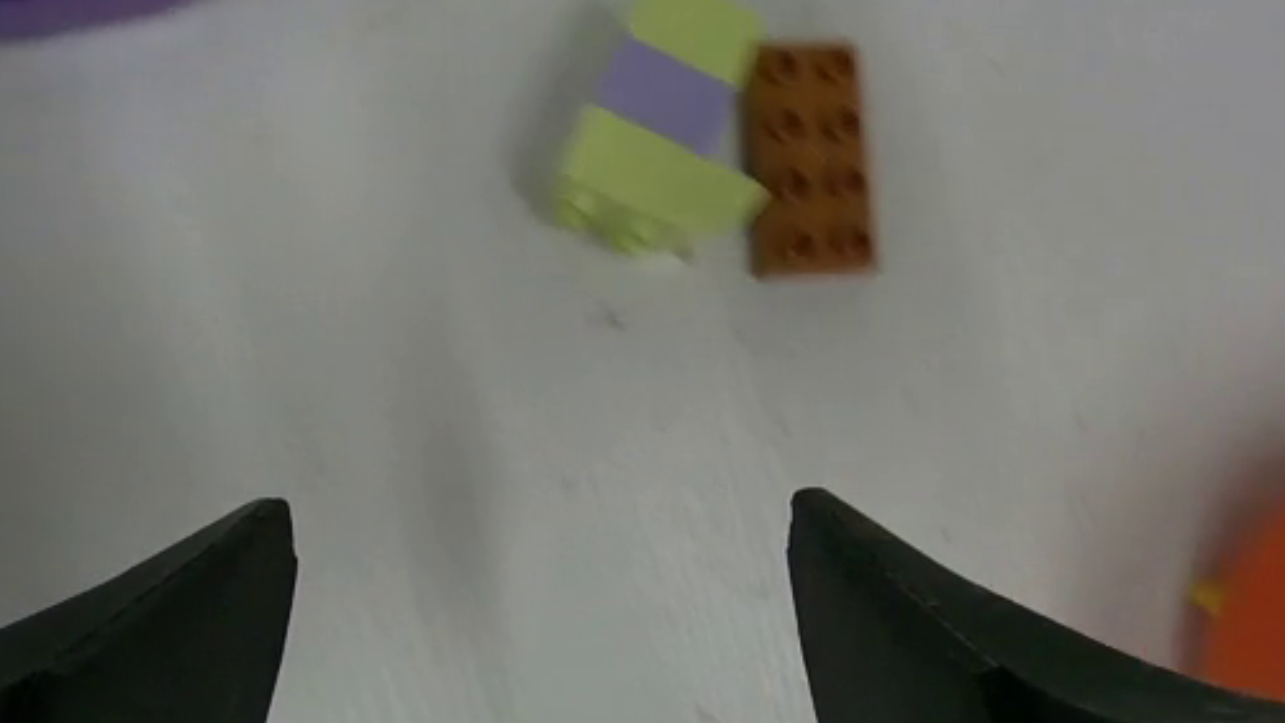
**Question:** Which has the shorter real-world length, the orange brick at pixel (804, 98) or the small pale yellow-green plastic brick at pixel (683, 19)?
**Answer:** the small pale yellow-green plastic brick

**Question:** Relative to the orange brick at pixel (804, 98), where is the small pale yellow-green plastic brick at pixel (683, 19) along the camera's left/right, up/down and forward/back axes? No need to be exact.
**Answer:** 0.04 m to the left, 0.01 m up and 0.03 m back

